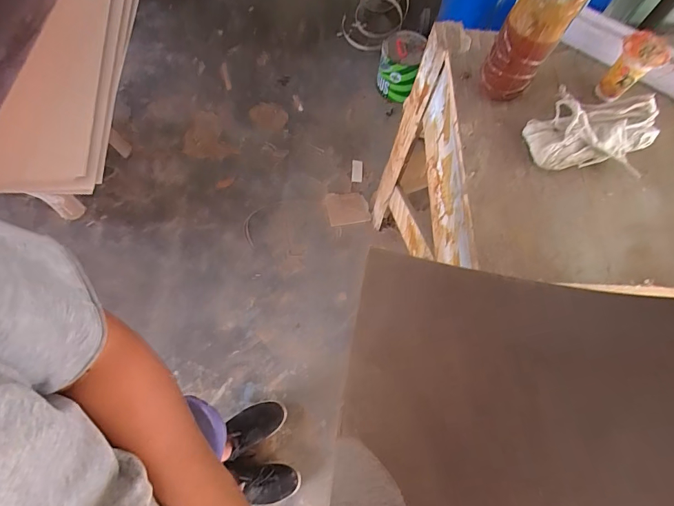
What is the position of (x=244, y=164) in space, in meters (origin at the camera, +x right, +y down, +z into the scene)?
(-0.373, -0.357, 1.592)

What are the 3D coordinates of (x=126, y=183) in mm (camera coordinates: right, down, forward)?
(-768, -255, 1442)

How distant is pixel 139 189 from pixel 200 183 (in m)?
0.219

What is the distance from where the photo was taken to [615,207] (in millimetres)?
632

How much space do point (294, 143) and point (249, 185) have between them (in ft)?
0.842

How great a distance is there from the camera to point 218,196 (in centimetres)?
149.9

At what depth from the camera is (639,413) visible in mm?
466

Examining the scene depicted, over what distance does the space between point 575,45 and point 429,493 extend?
85.7cm

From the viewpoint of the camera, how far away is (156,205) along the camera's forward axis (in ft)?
4.759

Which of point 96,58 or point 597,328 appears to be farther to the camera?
point 96,58

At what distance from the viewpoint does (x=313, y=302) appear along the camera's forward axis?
139.3 centimetres

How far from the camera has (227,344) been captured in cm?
128.9

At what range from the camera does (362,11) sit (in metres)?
2.169

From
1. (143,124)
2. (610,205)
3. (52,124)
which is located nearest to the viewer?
(610,205)

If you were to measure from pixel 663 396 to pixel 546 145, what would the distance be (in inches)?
15.06

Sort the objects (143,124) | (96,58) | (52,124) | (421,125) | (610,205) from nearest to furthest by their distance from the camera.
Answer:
(610,205) → (421,125) → (96,58) → (52,124) → (143,124)

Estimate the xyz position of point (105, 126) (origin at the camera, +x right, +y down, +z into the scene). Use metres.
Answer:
(-0.782, -0.428, 1.338)

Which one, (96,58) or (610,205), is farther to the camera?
(96,58)

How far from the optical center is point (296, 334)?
133.0 cm

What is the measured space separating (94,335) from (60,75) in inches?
52.70

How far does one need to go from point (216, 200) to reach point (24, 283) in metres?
1.277

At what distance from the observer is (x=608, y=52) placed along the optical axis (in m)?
0.798

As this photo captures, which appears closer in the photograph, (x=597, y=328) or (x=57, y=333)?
(x=57, y=333)
